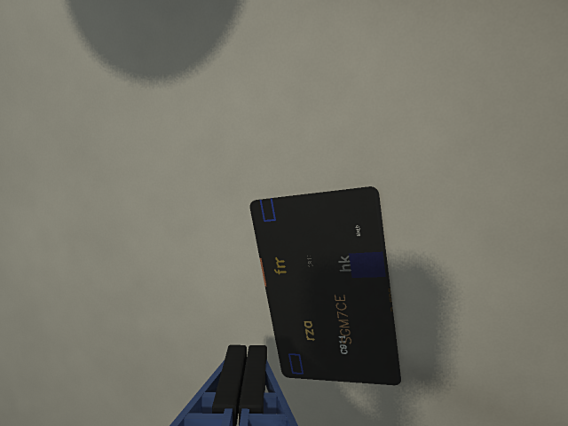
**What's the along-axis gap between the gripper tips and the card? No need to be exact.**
0.03 m.

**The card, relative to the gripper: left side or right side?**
Right.

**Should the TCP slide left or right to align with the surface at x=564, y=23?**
Right.

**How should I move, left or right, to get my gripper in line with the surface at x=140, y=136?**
Left.

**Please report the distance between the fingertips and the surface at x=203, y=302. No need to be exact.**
0.06 m.

